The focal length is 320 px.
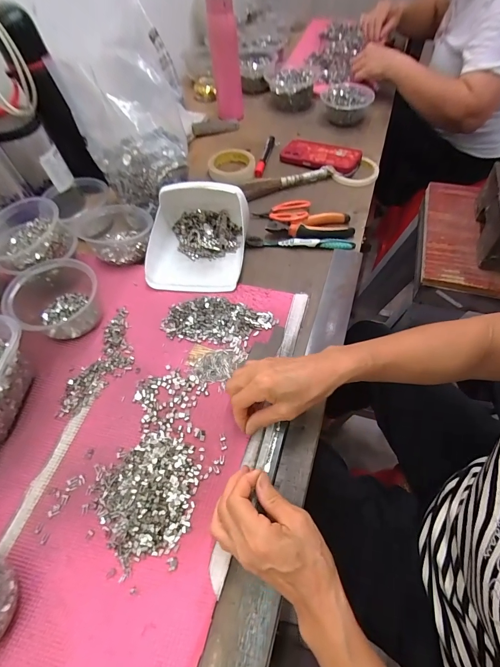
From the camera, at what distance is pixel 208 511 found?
333mm

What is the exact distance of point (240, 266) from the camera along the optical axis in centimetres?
53.1

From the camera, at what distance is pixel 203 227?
0.57m

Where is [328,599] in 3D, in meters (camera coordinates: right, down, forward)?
(0.067, 0.222, 0.242)

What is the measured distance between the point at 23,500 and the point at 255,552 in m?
0.28

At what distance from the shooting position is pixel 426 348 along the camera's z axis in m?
0.35

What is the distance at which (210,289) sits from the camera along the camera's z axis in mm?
512

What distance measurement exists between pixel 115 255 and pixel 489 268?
0.64m

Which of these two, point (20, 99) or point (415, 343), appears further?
point (20, 99)

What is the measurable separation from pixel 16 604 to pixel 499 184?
87.3 centimetres

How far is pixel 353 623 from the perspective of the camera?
237mm

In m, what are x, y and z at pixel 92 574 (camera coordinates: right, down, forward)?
(-0.153, 0.241, 0.315)

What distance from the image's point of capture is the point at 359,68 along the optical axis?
0.85 m

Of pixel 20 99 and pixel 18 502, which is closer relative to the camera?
pixel 18 502

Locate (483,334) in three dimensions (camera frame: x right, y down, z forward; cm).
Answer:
(26.8, 0.3, 34.0)

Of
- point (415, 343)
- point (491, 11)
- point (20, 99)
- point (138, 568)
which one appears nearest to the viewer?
point (138, 568)

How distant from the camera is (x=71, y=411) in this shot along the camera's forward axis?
41.9 centimetres

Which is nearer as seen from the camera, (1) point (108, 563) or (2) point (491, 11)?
(1) point (108, 563)

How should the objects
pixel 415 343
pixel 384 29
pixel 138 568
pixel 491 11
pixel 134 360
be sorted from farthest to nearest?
1. pixel 384 29
2. pixel 491 11
3. pixel 134 360
4. pixel 415 343
5. pixel 138 568

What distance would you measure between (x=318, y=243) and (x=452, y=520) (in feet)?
1.46

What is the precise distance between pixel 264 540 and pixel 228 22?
36.90 inches

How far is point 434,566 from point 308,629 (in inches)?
8.39

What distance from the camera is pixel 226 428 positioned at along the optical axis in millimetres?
383
